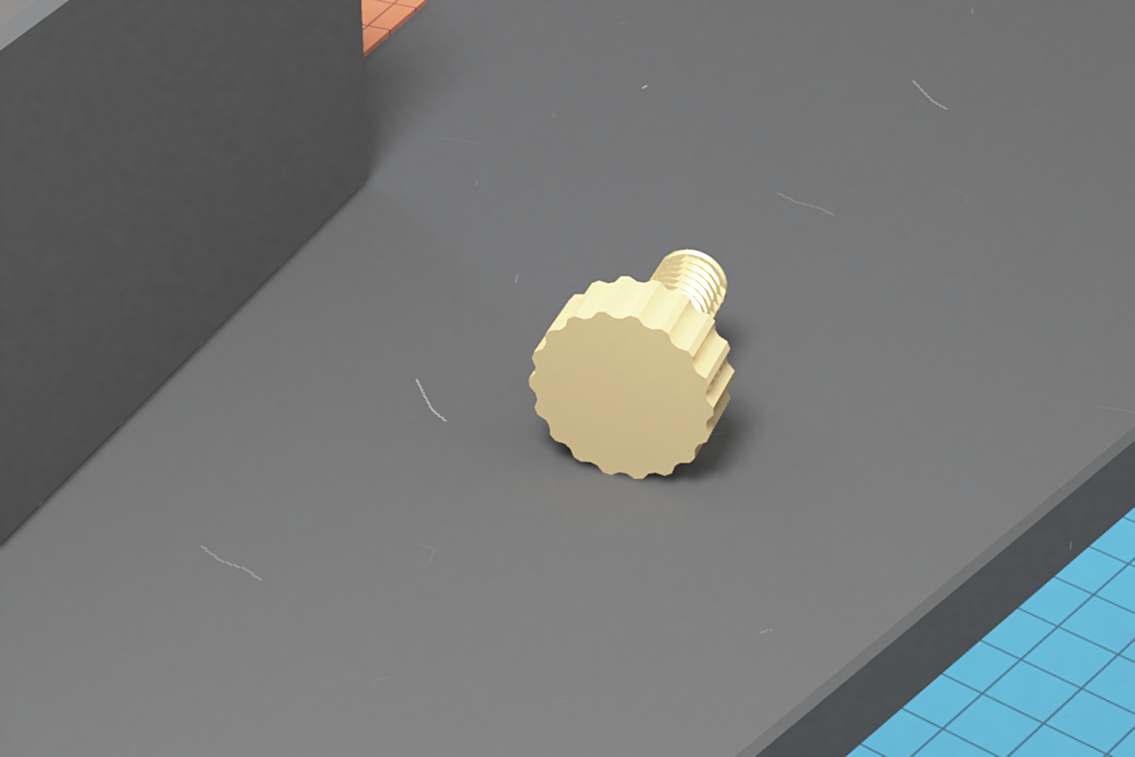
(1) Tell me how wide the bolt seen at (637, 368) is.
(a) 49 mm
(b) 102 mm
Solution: (a)
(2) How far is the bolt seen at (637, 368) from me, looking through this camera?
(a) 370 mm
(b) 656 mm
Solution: (b)
